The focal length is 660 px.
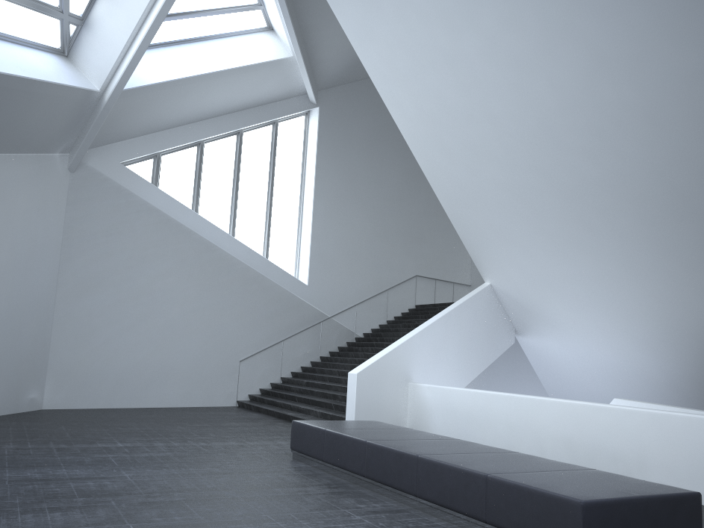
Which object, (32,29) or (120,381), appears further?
(120,381)

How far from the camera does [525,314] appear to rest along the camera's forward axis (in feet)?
57.2

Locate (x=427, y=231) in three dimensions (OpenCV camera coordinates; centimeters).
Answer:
(286, -125, 2510)

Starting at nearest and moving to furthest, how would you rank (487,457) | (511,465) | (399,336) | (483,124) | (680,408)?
(511,465) → (487,457) → (680,408) → (483,124) → (399,336)

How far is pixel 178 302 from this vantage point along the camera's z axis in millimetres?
17693

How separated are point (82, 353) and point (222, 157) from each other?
23.0ft

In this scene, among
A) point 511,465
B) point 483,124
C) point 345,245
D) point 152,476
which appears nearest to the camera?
point 511,465

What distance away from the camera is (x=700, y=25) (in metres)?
7.34

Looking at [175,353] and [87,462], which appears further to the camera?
[175,353]

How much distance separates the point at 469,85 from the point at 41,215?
31.8 feet

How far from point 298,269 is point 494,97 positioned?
11249 millimetres

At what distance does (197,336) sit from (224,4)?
860 cm

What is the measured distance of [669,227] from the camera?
10367mm

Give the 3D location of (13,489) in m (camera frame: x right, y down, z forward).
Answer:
(-3.59, 2.39, 7.05)

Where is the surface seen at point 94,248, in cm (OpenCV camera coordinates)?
(-627, -38, 1620)

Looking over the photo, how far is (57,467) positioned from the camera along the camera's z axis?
8.41m

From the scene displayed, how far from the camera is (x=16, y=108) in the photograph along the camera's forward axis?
12.4 metres

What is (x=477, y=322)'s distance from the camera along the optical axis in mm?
16958

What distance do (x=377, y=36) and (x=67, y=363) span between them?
10.2 metres

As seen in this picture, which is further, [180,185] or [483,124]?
[180,185]

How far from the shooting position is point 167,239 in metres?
17.6

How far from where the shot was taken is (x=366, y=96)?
2323 cm

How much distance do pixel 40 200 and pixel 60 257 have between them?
1560 millimetres
